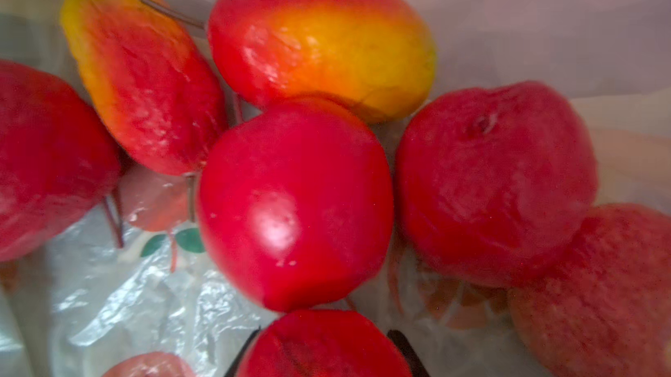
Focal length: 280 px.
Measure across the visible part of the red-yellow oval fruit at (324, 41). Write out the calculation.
Real size: about 8.2 cm
Edge pixels: (207, 26), (435, 56)
Size in the image = sqrt((435 - 207)^2 + (56 - 26)^2) = 230 px
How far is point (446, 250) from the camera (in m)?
0.09
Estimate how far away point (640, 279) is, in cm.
7.8
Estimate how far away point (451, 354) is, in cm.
11.5
